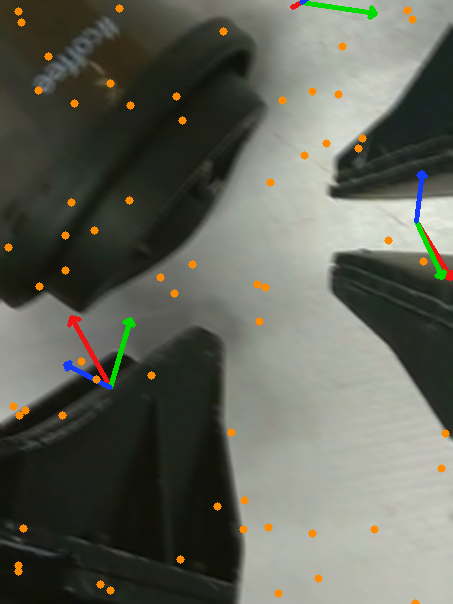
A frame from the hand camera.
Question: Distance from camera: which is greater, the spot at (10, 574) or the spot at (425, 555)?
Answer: The spot at (425, 555).

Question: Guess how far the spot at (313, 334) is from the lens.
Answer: 255 mm.

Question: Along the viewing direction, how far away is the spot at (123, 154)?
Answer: 145 mm.

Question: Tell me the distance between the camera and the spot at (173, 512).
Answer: 202 mm.

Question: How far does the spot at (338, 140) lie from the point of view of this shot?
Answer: 220 mm.

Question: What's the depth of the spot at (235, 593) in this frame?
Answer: 191 mm.

